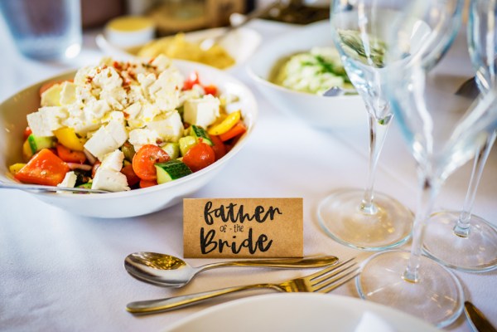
Q: Guess the length of the gold fork at pixel [293, 285]. Tell me briefly.
A: Estimated 18.2 cm.
Q: how long the kraft paper place card at pixel [243, 227] in real life
Tell me briefly.
A: That's around 10.0 cm.
Q: Tell me the distance from the viewpoint to the kraft paper place card at pixel [243, 227]. Tell me briefly.
A: Around 51.1 cm.
